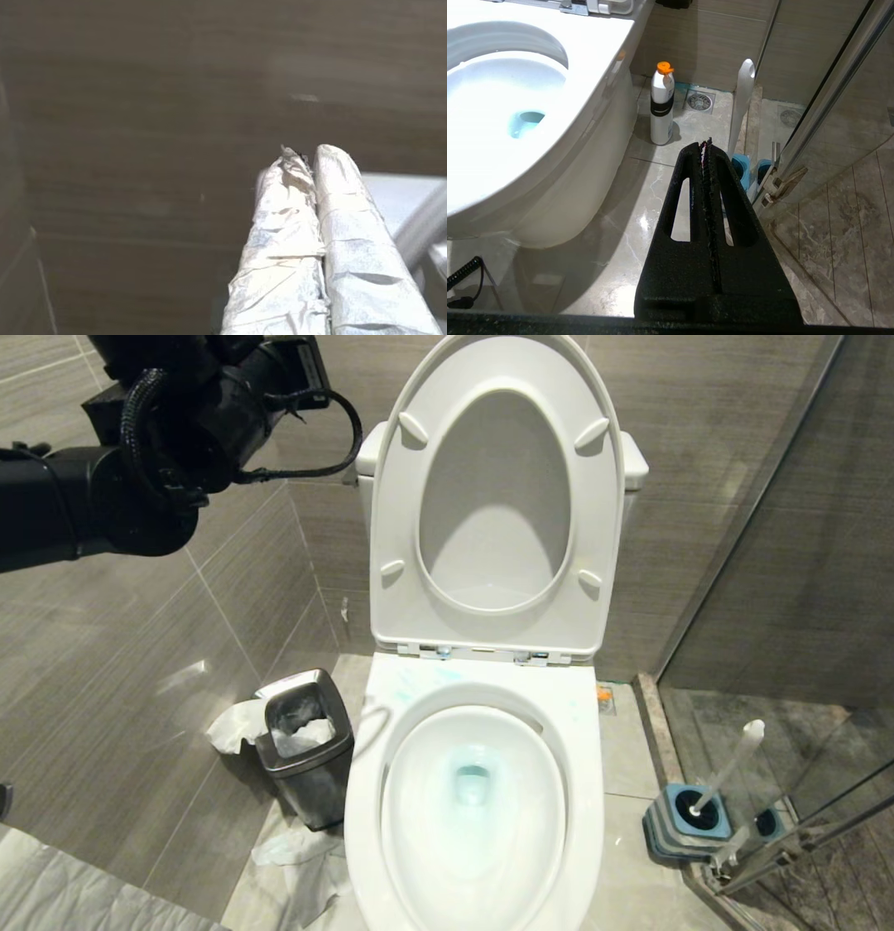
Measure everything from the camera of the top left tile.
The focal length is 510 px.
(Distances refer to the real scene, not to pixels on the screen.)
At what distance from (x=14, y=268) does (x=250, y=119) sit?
31.8cm

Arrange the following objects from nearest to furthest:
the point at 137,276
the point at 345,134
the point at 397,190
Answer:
the point at 397,190
the point at 345,134
the point at 137,276

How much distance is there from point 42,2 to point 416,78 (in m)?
0.37

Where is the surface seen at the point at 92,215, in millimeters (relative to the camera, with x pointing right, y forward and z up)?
(-155, 625, -58)

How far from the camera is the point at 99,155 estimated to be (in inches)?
22.87

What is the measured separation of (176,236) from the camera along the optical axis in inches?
25.01

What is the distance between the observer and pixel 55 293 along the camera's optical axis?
696 mm

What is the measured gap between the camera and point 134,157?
58.0 centimetres

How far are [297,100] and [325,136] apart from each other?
0.05 meters

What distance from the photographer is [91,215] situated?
62.5 centimetres

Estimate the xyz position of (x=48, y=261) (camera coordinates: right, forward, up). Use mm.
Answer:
(-222, 667, -121)

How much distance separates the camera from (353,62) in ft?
1.66

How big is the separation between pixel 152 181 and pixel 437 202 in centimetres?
38.7

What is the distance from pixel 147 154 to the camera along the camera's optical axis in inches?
22.69

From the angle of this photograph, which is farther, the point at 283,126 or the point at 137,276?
the point at 137,276

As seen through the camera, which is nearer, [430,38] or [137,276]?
[430,38]

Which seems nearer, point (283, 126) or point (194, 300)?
point (283, 126)

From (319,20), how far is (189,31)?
0.408ft

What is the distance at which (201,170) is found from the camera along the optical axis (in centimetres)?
58.2

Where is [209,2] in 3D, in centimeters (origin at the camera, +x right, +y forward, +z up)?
(-1.1, 48.6, 15.3)

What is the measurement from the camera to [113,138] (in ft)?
1.86

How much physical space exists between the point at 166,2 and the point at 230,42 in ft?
0.23

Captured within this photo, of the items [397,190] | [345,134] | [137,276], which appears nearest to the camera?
[397,190]
